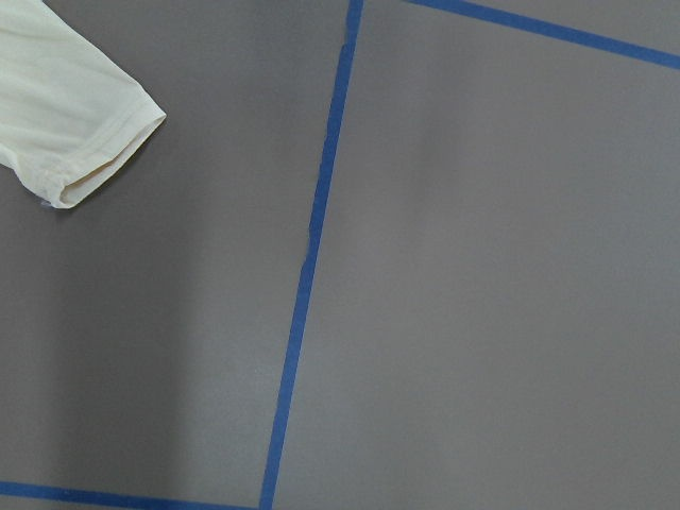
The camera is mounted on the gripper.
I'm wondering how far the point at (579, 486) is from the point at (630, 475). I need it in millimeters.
46 millimetres

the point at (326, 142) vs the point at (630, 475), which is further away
the point at (630, 475)

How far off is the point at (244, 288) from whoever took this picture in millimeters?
357 millimetres

